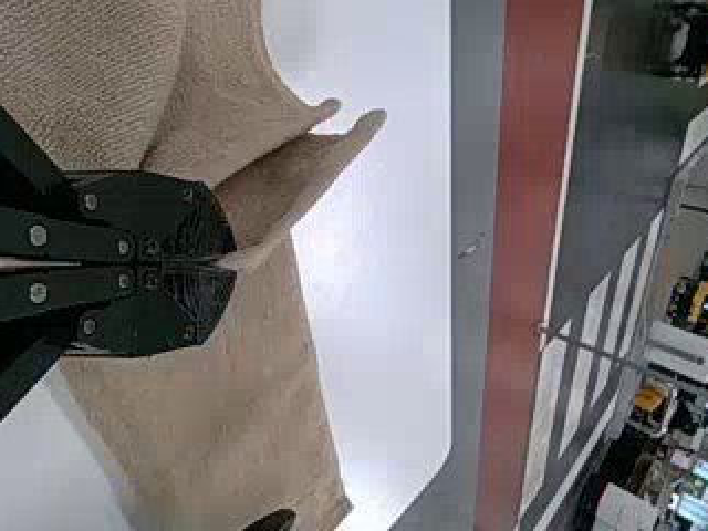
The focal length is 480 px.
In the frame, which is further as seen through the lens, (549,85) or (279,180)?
(549,85)

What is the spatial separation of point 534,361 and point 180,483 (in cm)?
366.9

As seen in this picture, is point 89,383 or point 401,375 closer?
point 89,383

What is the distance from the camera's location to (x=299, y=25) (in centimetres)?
33.1

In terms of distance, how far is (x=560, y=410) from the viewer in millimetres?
4700

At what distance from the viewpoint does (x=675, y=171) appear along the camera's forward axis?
18.421 feet

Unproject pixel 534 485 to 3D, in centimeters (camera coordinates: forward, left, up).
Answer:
(485.4, -189.1, -230.9)

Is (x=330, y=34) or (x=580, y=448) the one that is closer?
(x=330, y=34)

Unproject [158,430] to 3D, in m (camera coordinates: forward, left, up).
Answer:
(0.332, 0.130, -0.110)

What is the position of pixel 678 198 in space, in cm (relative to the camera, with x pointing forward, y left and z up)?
(573.4, -413.8, 86.4)

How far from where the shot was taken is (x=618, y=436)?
8318 millimetres

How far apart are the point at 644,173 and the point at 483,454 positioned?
3.258 m

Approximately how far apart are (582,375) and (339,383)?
17.371 feet

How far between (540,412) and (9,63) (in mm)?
4572

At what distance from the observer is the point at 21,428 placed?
11.06 inches

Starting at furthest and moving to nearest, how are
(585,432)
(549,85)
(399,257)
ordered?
(585,432)
(549,85)
(399,257)

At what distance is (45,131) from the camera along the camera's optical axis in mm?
239

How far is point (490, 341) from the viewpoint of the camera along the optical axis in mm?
2876

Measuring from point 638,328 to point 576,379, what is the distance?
8.122 ft

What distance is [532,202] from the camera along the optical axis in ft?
8.902

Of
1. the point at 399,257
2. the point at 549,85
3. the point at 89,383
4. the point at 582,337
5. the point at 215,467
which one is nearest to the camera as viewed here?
the point at 89,383

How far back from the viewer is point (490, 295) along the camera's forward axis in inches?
105.06

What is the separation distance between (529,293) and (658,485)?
7.584m
